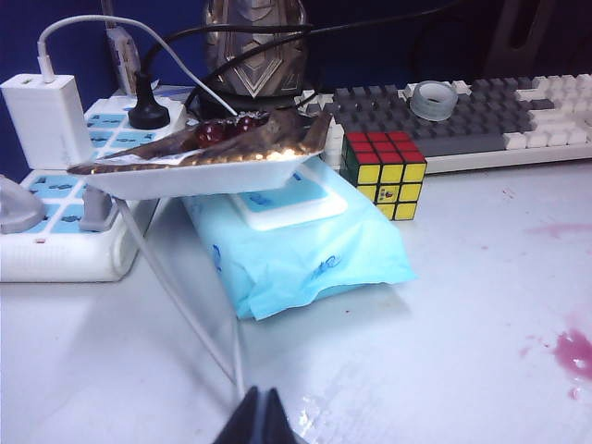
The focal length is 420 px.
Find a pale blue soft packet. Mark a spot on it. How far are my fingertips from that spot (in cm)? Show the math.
Where the fingertips would meet: pixel (262, 391), depth ≈ 9.5 cm
Pale blue soft packet: pixel (276, 270), depth ≈ 23.8 cm
Ahead = object depth − fingertip depth = 23.8 − 9.5 = 14.3 cm
Right of the fingertips ≈ -0.7 cm
Down from the fingertips ≈ -1.1 cm
Total distance = √(ahead² + right² + down²) = √(14.3² + (-0.7)² + (-1.1)²) = 14.4 cm
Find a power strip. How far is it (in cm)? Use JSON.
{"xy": [54, 252], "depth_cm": 27.2}
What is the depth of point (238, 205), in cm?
28.0
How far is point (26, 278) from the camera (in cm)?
27.9
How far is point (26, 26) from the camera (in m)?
0.376
